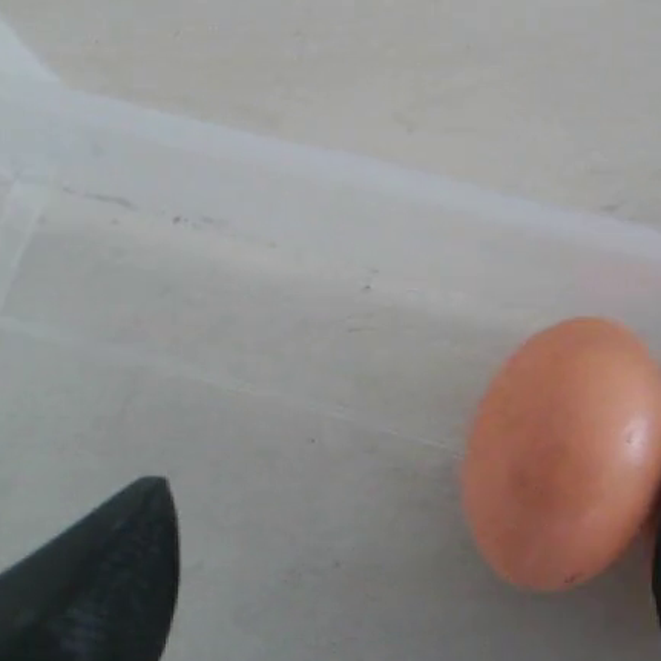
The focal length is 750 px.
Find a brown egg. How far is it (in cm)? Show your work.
Pixel: (569, 439)
Opposite edges: (525, 586), (608, 321)
Size in the image = √((608 − 525)² + (586 − 321)²) = 278 px
Physical size ≈ 6.0 cm
Distance = focal length × physical size / size in the image = 750 × 6.0 / 278 = 16.2 cm
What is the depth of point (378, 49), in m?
0.23
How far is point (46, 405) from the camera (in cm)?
21.3
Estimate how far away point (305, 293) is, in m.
0.21
